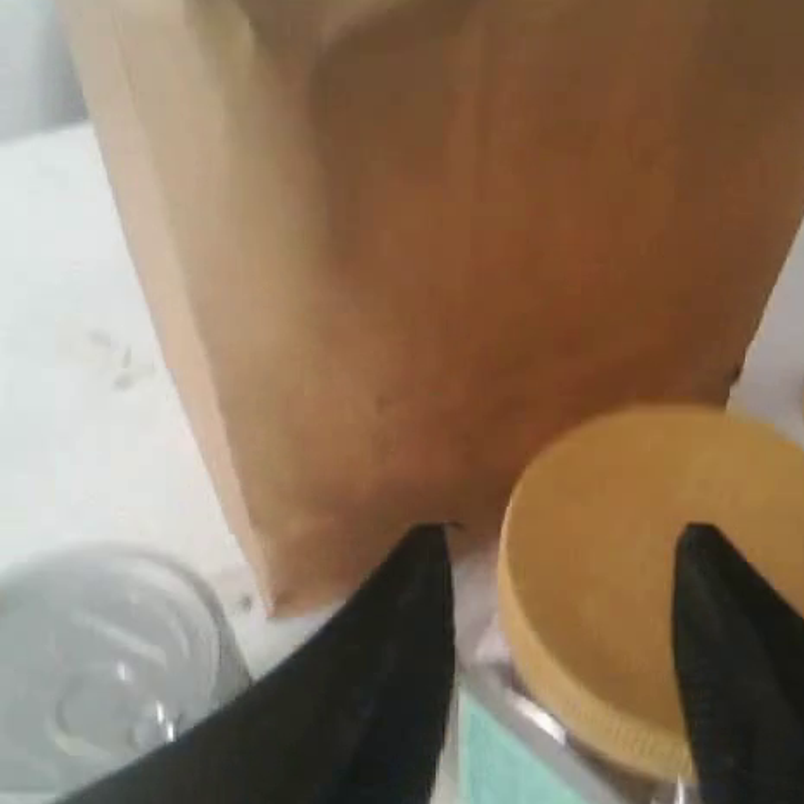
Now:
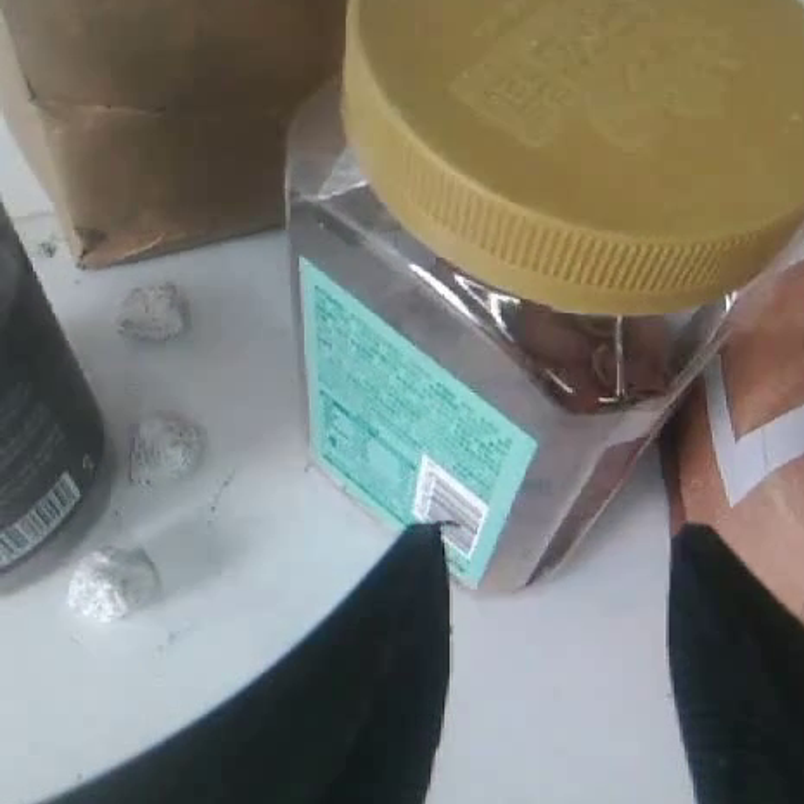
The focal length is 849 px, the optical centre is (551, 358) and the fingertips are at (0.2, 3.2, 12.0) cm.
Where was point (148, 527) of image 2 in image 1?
out of view
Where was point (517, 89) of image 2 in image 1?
[627, 609]
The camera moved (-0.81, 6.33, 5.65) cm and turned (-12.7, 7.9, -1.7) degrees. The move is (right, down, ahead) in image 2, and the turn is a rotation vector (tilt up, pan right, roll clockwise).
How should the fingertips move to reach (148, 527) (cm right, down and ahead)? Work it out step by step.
In image 1: out of view, so can't triangulate
Depth ~ 23.9 cm
Right of the camera ~ -11.2 cm
Down from the camera ~ 4.7 cm
From the fingertips = (right, down, depth) - fingertips = (-11.2, 4.7, 23.9) - (0.2, 3.2, 12.0) = (-11.4, 1.5, 11.9) cm
Between the fingers? no
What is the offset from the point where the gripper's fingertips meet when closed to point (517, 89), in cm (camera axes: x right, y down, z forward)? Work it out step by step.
In image 1: (627, 609)
Lens distortion: small
Corrected for the turn = (627, 609) rotated by (12.7, -7.9, 1.7) degrees = (504, 414)
Parallax in y = 414 - 89 = 325 px
Pixels from centre = 414 - 358 = 56 px
Depth = (focal length * move down - pixels from centre * move ahead) / parallax = (849 * 6.33 - 56 * 5.65) / 325 = (5374.17 - 316.4) / 325 = 5057.77 / 325 = 15.6 cm
Right of the camera = (x - centre x) * depth / focal length = (517 - 551) * 15.6 / 849 = -0.6 cm
Down from the camera = (y - centre y) * depth / focal length = (89 - 358) * 15.6 / 849 = -4.9 cm
From the fingertips = (right, down, depth) - fingertips = (-0.6, -4.9, 15.6) - (0.2, 3.2, 12.0) = (-0.8, -8.1, 3.6) cm
Between the fingers? no
